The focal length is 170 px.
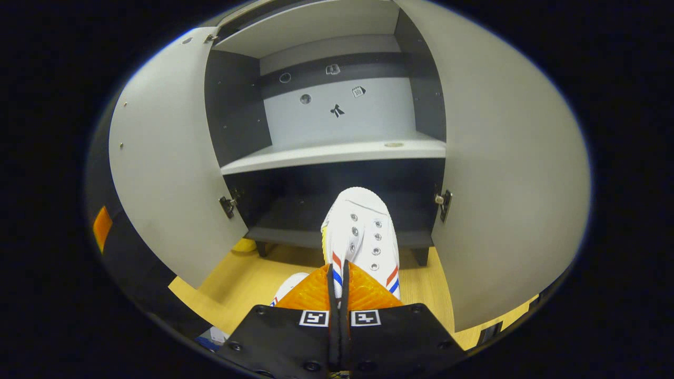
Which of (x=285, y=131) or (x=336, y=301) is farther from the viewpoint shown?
(x=285, y=131)

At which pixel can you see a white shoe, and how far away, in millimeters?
(360, 231), 158 millimeters

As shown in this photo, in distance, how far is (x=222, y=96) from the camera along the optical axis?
285mm

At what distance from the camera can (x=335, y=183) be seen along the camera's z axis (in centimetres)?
53.6

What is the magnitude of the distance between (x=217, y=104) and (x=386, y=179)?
539mm

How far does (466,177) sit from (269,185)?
51.4cm

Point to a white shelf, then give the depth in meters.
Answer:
(332, 152), 0.254 meters

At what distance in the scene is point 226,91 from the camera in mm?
293

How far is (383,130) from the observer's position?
0.469m

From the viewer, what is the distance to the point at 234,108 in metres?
0.341

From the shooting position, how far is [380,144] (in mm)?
275

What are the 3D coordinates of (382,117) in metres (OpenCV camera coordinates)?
(0.133, -0.259, 0.447)

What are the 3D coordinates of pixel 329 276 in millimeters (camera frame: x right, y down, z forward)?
(-6, 69, 110)

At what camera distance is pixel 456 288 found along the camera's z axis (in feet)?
0.524

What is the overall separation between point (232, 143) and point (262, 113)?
0.639 ft

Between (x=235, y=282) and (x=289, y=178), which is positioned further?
(x=289, y=178)

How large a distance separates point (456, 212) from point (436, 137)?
193 millimetres

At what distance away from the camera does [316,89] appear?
0.426 m

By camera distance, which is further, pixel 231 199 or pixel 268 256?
pixel 268 256
